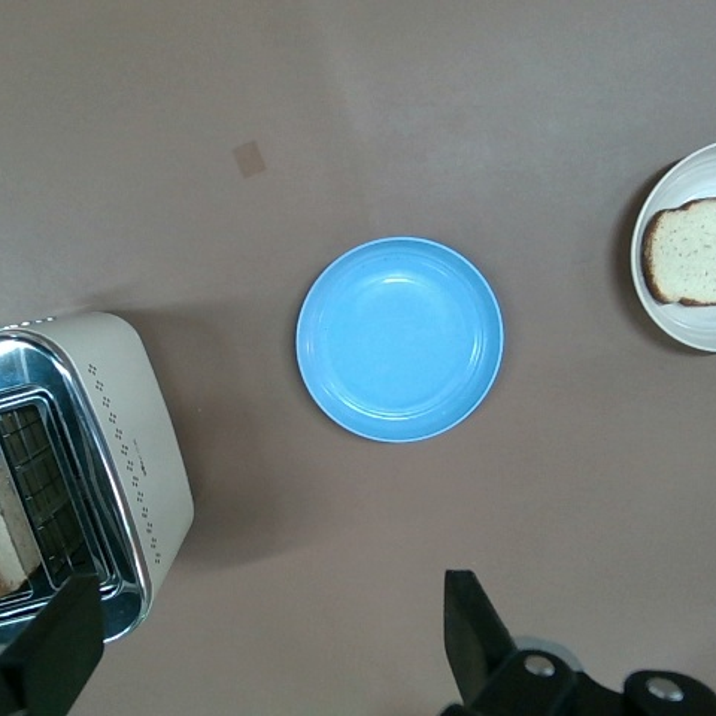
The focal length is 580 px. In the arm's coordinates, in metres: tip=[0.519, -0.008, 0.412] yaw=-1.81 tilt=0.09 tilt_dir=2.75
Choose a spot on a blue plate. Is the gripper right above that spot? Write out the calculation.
Blue plate: at (400, 334)
Going straight down, the gripper lands at: (309, 354)
Offset right in the picture ≈ 0.089 m
Offset up in the picture ≈ 0.016 m
Picture right, in the arm's axes = (cos(yaw), sin(yaw)) = (cos(-1.81), sin(-1.81)) = (-0.237, -0.972)
Picture up, in the arm's axes = (-sin(yaw), cos(yaw)) = (0.972, -0.237)
Move = offset right × picture right + offset up × picture up = 0.089 × (-0.237, -0.972) + 0.016 × (0.972, -0.237) = (-0.006, -0.090) m
Goal = tip + move = (0.519, -0.008) + (-0.006, -0.090) = (0.513, -0.098) m
Length of the move = √((-0.006)² + (-0.090)²) = 0.090 m
Lined up (within 0.02 m)? 0.090 ≥ 0.02, so no
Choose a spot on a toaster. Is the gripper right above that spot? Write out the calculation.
Toaster: at (55, 399)
Going straight down, the gripper lands at: (309, 354)
Offset right in the picture ≈ -0.174 m
Offset up in the picture ≈ -0.002 m
Picture right, in the arm's axes = (cos(yaw), sin(yaw)) = (cos(-1.81), sin(-1.81)) = (-0.237, -0.972)
Picture up, in the arm's axes = (-sin(yaw), cos(yaw)) = (0.972, -0.237)
Move = offset right × picture right + offset up × picture up = -0.174 × (-0.237, -0.972) + (-0.002) × (0.972, -0.237) = (0.039, 0.170) m
Goal = tip + move = (0.519, -0.008) + (0.039, 0.170) = (0.558, 0.162) m
Length of the move = √(0.039² + 0.170²) = 0.174 m
Lined up (within 0.02 m)? 0.174 ≥ 0.02, so no
